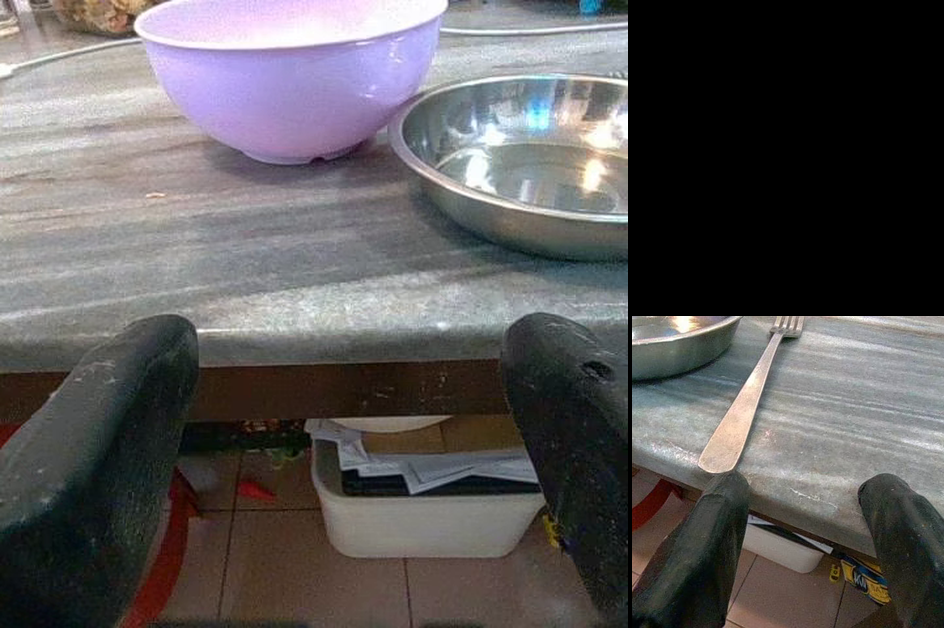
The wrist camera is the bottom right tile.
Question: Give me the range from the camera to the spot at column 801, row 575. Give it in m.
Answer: The distance from the camera to the spot at column 801, row 575 is 0.733 meters.

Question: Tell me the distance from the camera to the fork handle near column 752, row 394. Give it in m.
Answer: The distance from the camera to the fork handle near column 752, row 394 is 0.144 meters.

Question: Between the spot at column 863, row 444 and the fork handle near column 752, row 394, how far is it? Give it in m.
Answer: The distance separating the fork handle near column 752, row 394 and the spot at column 863, row 444 is roughly 0.067 meters.

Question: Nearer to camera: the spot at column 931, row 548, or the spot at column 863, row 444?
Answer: Of the spot at column 931, row 548 and the spot at column 863, row 444, the camera is closer to the spot at column 931, row 548.

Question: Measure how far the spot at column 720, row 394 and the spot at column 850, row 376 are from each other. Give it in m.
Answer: The straight-line distance between the spot at column 720, row 394 and the spot at column 850, row 376 is 0.084 meters.

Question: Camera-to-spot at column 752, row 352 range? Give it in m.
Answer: The spot at column 752, row 352 sits 0.179 meters from the camera.

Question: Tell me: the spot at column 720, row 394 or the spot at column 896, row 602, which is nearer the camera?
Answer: When the spot at column 720, row 394 and the spot at column 896, row 602 are compared by distance to the camera, the closer is the spot at column 896, row 602.

